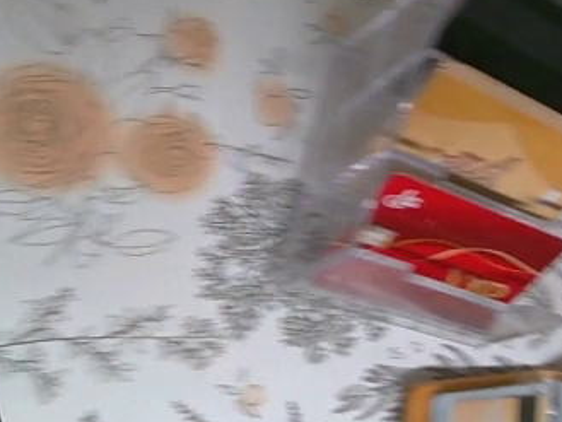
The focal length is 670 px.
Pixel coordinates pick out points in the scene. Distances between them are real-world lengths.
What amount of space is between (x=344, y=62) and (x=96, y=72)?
3.60 inches

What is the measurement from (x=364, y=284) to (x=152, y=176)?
0.081 m

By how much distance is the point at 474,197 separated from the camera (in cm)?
22.5

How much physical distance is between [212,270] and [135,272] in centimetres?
2.7

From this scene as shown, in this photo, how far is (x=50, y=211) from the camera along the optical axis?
8.36 inches

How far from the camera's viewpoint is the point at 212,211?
0.770 feet

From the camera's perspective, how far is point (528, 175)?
0.236 meters

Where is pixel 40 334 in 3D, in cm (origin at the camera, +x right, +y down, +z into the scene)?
(-7.4, 3.8, 21.2)

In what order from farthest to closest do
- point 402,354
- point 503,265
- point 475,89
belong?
point 402,354
point 503,265
point 475,89

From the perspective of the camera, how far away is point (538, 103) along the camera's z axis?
8.59 inches

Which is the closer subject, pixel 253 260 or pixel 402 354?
pixel 253 260

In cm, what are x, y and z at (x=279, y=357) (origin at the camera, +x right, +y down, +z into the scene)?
(0.0, 5.3, 24.7)

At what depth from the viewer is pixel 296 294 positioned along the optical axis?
9.79 inches

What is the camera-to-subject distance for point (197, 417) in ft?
0.770

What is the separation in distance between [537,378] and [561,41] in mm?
155

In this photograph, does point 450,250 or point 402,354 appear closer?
point 450,250

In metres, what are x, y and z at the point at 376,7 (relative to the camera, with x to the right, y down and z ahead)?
(0.039, -0.082, 0.261)

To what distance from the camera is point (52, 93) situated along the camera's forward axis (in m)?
0.211

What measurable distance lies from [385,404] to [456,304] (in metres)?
0.051

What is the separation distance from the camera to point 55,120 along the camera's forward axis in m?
0.212

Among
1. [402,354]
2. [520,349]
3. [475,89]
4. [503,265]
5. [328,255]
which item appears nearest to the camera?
[475,89]

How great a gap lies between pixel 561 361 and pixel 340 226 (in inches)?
5.89
